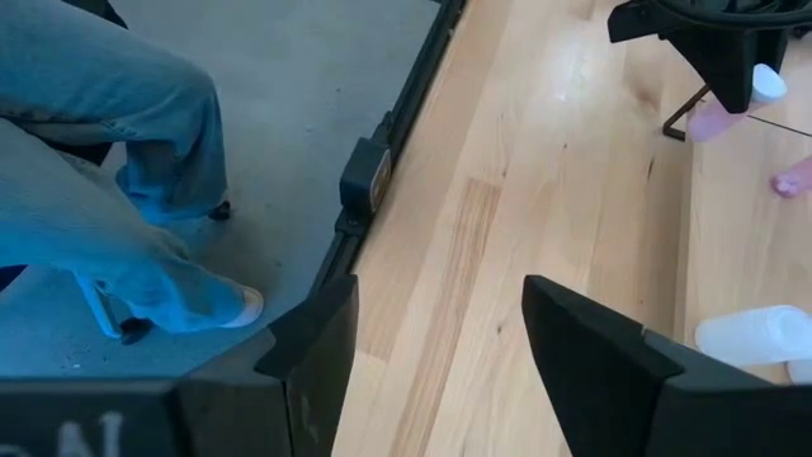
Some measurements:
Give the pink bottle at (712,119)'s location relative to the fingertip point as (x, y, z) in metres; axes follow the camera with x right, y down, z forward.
(0.229, -0.103, 0.207)
